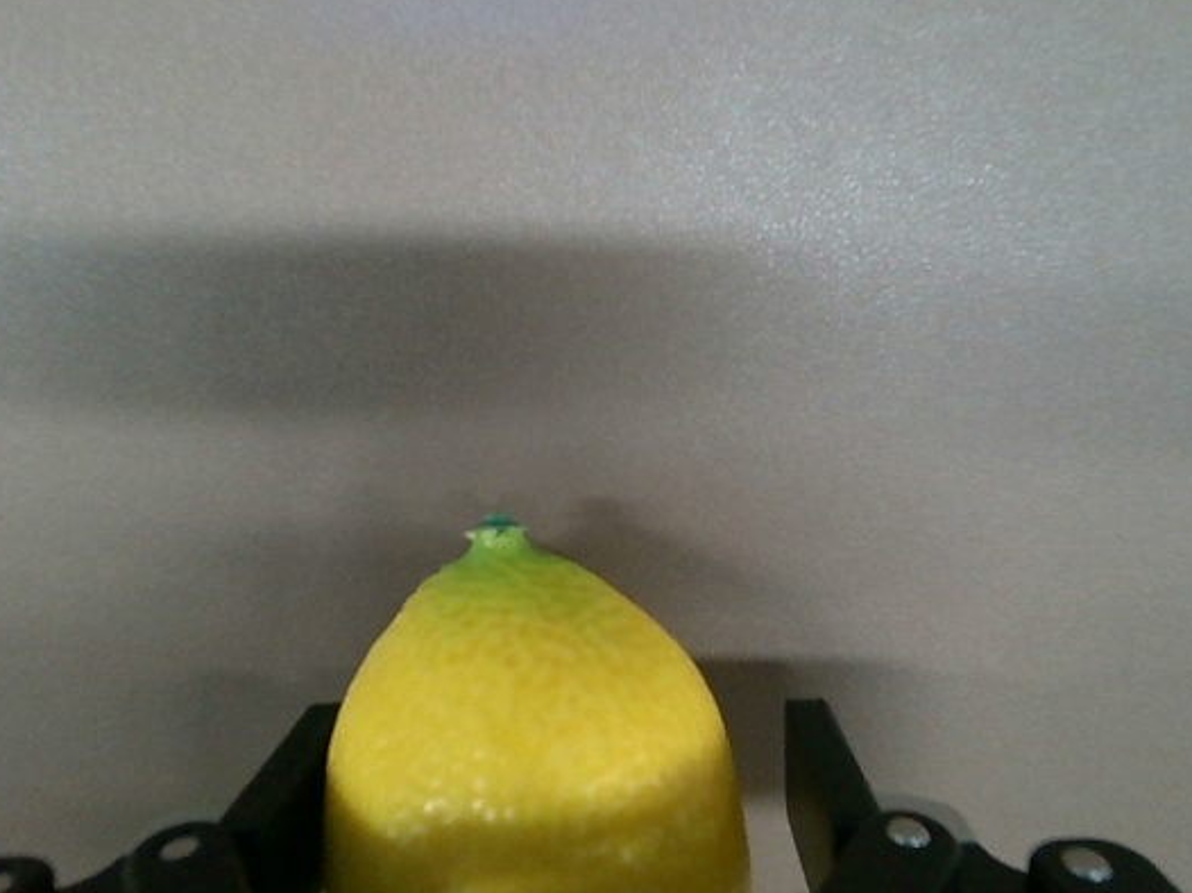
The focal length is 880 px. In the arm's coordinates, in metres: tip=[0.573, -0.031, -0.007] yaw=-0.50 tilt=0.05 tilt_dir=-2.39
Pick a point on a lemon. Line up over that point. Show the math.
Lemon: at (531, 758)
Spot straight below the gripper: (571, 726)
Offset right in the image ≈ -0.002 m
Offset up in the image ≈ 0.024 m (measured in the arm's xy plane; from this camera angle, the point appears below the landing spot)
Image right, in the arm's axes = (cos(yaw), sin(yaw)) = (cos(-0.50), sin(-0.50)) = (0.878, -0.479)
Image up, in the arm's axes = (-sin(yaw), cos(yaw)) = (0.479, 0.878)
Move = offset right * image right + offset up * image up = -0.002 * (0.878, -0.479) + 0.024 * (0.479, 0.878) = (0.010, 0.022) m
Target = tip + move = (0.573, -0.031) + (0.010, 0.022) = (0.583, -0.009) m
Distance to move = sqrt(0.010^2 + 0.022^2) = 0.024 m
Lined up to begin with (within 0.02 m)? 0.024 >= 0.02, so no
